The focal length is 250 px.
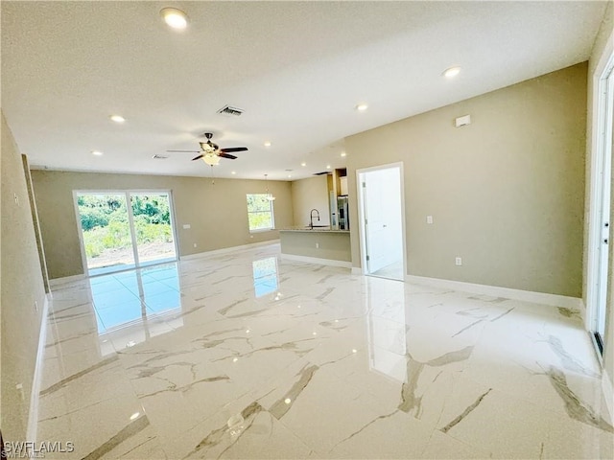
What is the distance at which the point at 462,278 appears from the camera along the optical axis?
3.67 meters

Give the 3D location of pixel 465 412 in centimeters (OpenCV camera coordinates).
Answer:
(102, 117, 160)

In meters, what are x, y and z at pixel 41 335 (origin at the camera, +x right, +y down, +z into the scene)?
(-3.22, 1.29, 3.04)

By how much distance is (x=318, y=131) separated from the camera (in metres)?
4.29

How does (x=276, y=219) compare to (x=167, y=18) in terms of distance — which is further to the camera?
(x=276, y=219)

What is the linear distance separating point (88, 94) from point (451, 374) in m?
4.26

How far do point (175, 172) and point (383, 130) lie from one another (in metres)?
5.95

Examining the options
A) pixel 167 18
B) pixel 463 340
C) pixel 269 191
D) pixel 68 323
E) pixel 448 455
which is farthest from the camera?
pixel 269 191

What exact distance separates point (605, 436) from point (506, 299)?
2128 millimetres

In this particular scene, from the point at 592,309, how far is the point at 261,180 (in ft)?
30.9

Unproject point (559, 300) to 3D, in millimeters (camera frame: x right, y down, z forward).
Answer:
(2991, 834, 2965)

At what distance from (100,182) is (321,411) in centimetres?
782

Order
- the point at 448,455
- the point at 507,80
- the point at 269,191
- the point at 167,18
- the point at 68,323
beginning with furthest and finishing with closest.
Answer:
the point at 269,191 → the point at 68,323 → the point at 507,80 → the point at 167,18 → the point at 448,455

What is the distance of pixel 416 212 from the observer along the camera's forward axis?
4020mm

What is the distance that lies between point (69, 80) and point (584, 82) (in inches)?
201

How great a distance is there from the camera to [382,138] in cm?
424

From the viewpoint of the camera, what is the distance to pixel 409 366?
208 cm

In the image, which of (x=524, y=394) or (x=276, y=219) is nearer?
(x=524, y=394)

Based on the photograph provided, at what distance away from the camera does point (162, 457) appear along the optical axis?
143 centimetres

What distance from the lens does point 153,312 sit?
3.70 m

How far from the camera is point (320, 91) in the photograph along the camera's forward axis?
284 cm

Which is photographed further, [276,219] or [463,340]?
[276,219]

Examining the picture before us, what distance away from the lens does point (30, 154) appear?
179 inches
